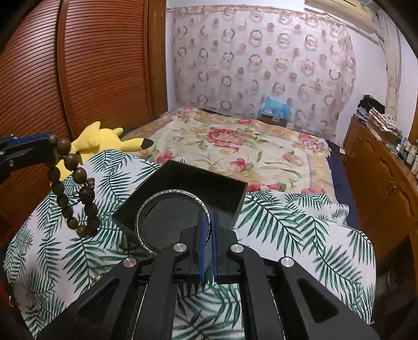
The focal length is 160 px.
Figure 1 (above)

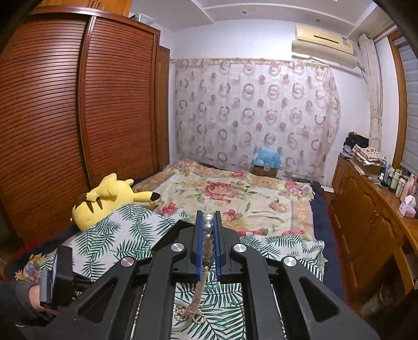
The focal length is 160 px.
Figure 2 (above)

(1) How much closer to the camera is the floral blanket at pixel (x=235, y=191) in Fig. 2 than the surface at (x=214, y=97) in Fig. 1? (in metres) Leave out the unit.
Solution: 0.66
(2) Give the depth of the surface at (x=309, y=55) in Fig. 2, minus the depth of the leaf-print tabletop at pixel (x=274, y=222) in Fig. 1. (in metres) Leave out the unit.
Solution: 1.04
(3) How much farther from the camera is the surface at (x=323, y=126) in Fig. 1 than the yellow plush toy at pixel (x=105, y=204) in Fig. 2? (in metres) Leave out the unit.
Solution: 0.77
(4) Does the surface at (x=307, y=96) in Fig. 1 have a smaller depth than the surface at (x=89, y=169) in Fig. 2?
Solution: No.
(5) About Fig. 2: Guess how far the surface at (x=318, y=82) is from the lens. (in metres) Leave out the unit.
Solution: 1.37
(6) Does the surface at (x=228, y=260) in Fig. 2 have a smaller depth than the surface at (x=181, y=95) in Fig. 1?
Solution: Yes.
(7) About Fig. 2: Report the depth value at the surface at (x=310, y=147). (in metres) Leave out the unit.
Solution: 1.71
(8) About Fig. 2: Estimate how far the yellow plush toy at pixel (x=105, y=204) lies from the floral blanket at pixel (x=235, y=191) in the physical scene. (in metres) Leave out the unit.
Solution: 0.93
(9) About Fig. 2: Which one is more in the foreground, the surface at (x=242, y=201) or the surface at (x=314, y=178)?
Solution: surface at (x=242, y=201)
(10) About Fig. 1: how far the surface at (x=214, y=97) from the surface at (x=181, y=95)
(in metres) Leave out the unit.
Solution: 0.50
